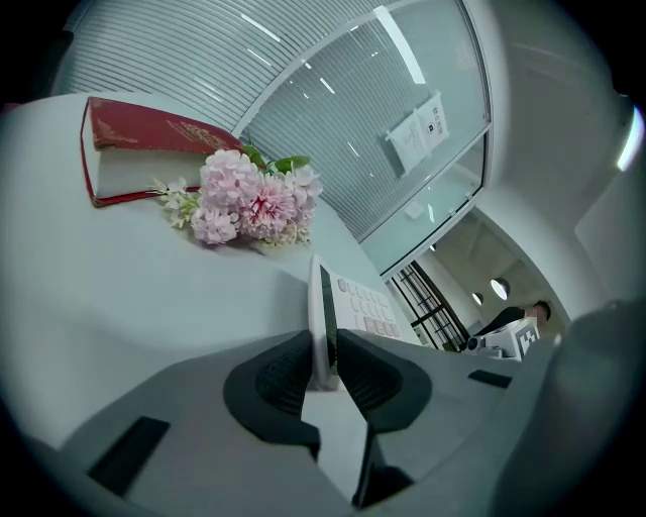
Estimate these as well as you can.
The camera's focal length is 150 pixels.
1. Would you say the spot at pixel (x=229, y=194) or the spot at pixel (x=288, y=123) is farther from the camera?
[1] the spot at pixel (x=288, y=123) [2] the spot at pixel (x=229, y=194)
1
2. Would you say the spot at pixel (x=385, y=206) or the spot at pixel (x=352, y=173) is farther from the camera?
[1] the spot at pixel (x=385, y=206) [2] the spot at pixel (x=352, y=173)
1
3. Would you say the spot at pixel (x=381, y=271) or the spot at pixel (x=369, y=284) is farther from the camera?
[1] the spot at pixel (x=381, y=271) [2] the spot at pixel (x=369, y=284)
1
4. What distance is the spot at pixel (x=331, y=248) from the camera at?
[1] 36 millimeters [2] 170 millimeters [3] 368 millimeters [4] 78 millimeters
3
